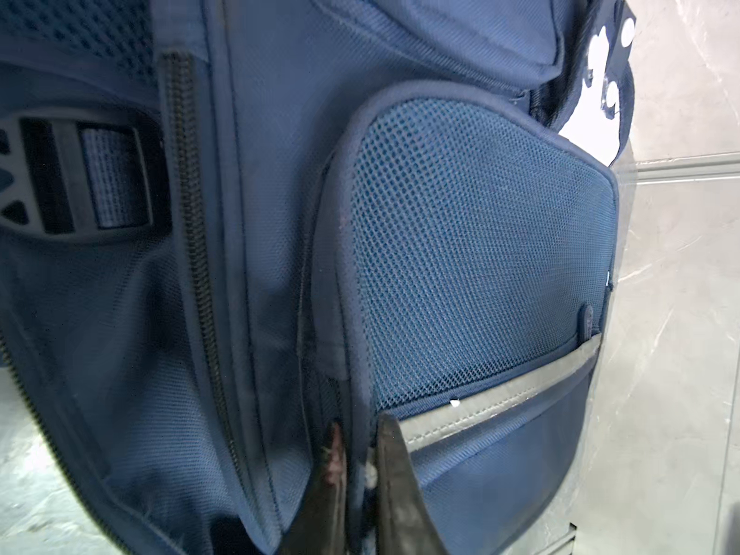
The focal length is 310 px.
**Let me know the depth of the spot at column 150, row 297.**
About 0.094m.

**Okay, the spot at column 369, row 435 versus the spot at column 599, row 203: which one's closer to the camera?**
The spot at column 369, row 435.

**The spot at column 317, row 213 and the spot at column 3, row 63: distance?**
About 0.078m.

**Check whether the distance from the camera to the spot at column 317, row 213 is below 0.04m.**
No.

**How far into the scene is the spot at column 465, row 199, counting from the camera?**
About 0.105m.

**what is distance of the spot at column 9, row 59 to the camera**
About 0.065m.

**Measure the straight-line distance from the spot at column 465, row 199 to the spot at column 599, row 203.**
About 0.138m.

